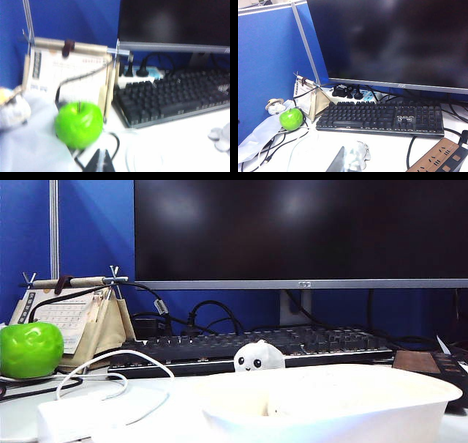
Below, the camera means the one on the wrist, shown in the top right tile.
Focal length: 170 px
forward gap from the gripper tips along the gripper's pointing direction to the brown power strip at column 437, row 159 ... 0.197 meters
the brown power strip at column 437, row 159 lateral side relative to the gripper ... right
